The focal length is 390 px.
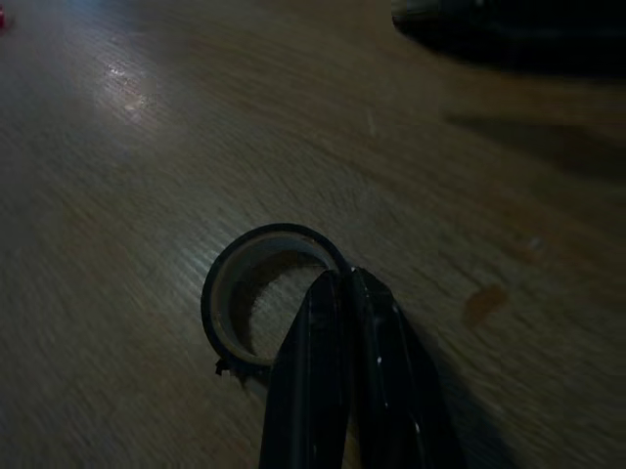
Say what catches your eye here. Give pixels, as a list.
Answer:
- small dark ring (214, 303)

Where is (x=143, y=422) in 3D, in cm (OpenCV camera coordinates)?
(-4.7, 5.0, 10.3)

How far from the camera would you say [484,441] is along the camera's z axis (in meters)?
0.08

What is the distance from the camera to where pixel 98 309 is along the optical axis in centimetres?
12.3

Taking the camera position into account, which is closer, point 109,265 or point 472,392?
point 472,392

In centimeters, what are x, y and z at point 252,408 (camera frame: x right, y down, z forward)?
(-1.6, 4.3, 9.7)

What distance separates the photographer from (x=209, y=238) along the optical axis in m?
0.13

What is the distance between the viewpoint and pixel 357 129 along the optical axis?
146 mm

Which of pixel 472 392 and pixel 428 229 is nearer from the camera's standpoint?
pixel 472 392

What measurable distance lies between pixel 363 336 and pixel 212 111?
12.8cm

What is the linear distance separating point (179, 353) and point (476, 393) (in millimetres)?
79

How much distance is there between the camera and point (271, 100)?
0.533 ft

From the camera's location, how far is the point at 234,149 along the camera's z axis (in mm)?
152

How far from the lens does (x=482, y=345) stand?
10.0 centimetres

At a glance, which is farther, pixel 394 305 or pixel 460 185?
pixel 460 185

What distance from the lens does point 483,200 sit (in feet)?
0.40

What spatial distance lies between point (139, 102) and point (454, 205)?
0.15m

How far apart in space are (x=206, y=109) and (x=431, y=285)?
0.12 meters
